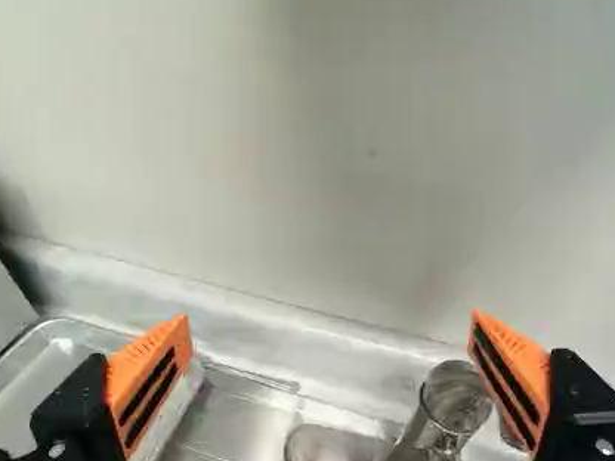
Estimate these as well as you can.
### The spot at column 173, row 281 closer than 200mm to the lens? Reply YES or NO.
NO.

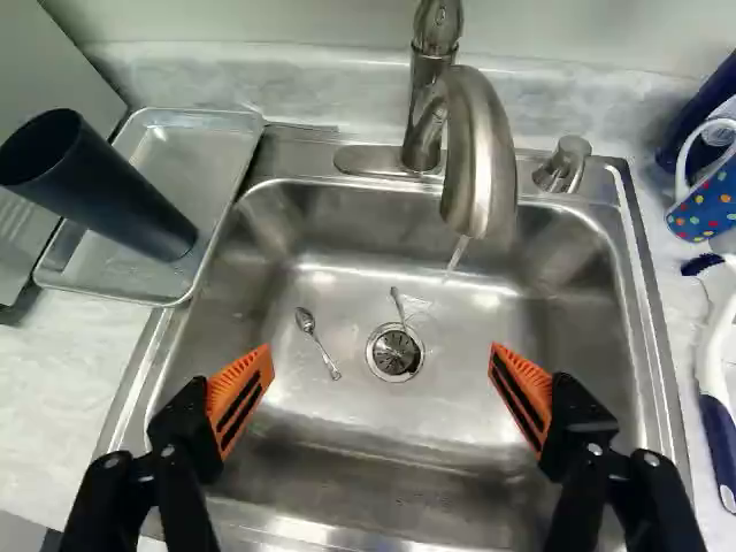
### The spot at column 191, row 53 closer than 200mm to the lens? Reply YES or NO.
NO.

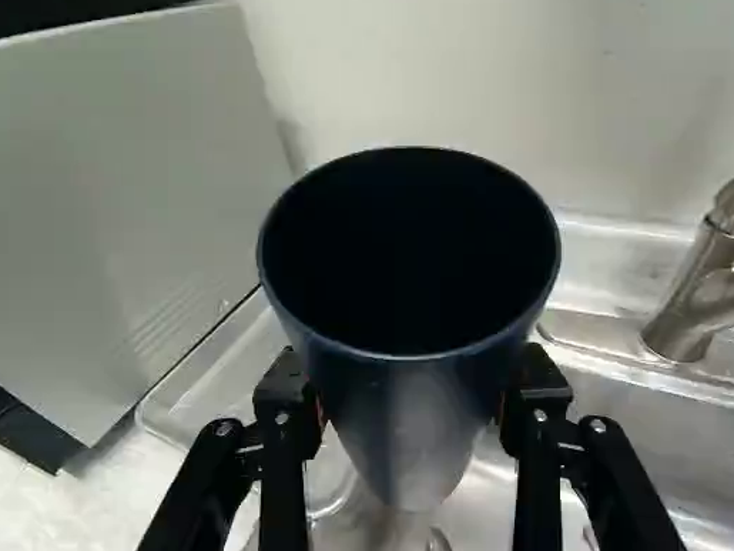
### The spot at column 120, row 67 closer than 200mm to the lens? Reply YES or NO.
NO.

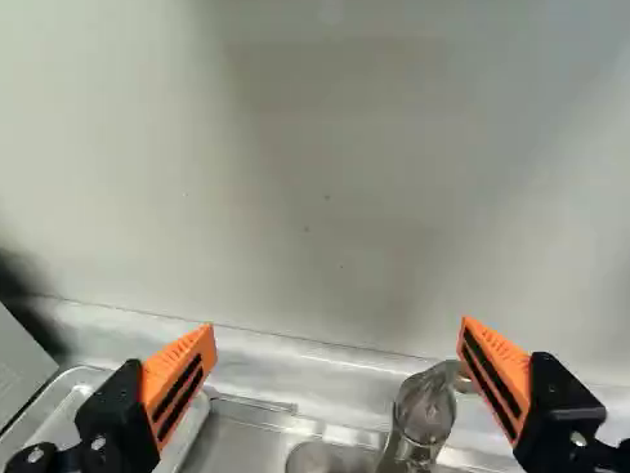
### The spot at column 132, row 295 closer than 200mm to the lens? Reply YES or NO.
NO.

